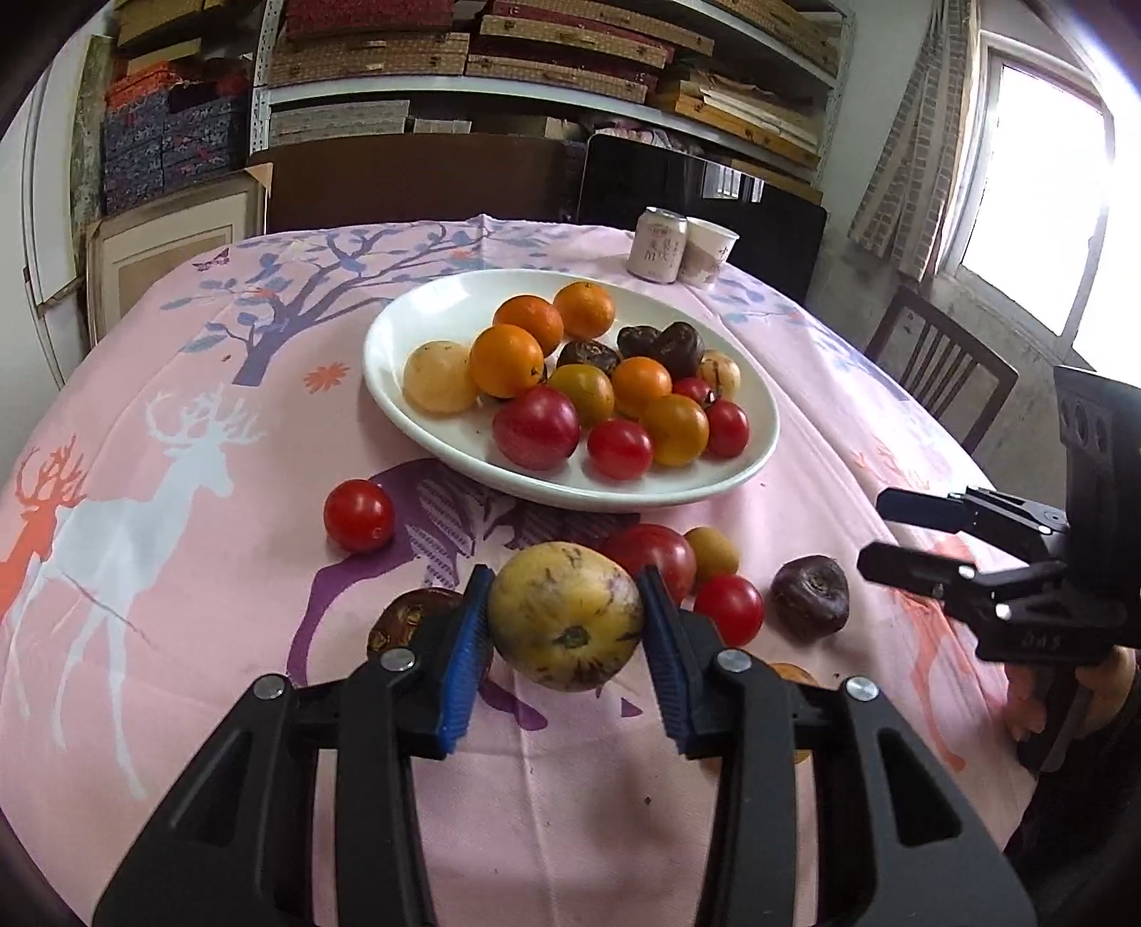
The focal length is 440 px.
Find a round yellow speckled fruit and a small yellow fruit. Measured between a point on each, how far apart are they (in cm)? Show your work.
Round yellow speckled fruit: pixel (565, 615), depth ≈ 9.5 cm
Small yellow fruit: pixel (714, 551), depth ≈ 17.4 cm
Gap across the image ≈ 6.2 cm
Depth gap = 17.4 − 9.5 = 7.9 cm
Distance = √(gap across the image² + depth gap²) = √(6.2² + 7.9²) = 10.0 cm
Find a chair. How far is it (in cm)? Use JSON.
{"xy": [935, 364], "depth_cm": 68.7}
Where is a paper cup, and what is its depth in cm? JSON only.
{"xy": [707, 252], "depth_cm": 48.6}
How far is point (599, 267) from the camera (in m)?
0.50
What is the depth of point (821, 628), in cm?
16.1
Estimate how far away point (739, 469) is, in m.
0.22
